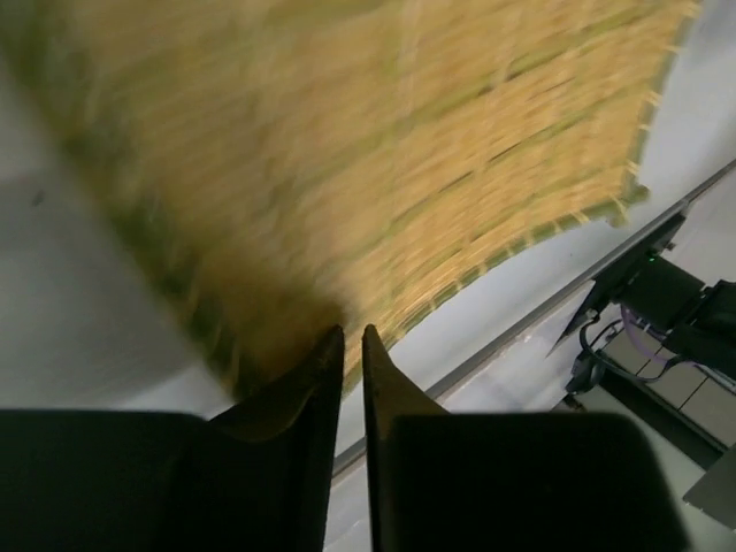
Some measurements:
Question: Distance from camera to the surface at (245, 159): does it exceed 0.17 m?
Answer: Nope

Question: Tell me by how much the surface at (685, 342) is farther from the camera than the surface at (684, 148). Use meters. Leave out the unit.
Answer: 0.071

Question: i need the depth for the surface at (342, 464)
Use meters. Leave out the unit.
Answer: 0.259

Question: i need the depth for the surface at (273, 424)
Use meters. Leave out the unit.
Answer: 0.070

Question: What distance is the surface at (307, 274) from the camera at? Use meters. Leave out the unit.
Answer: 0.124

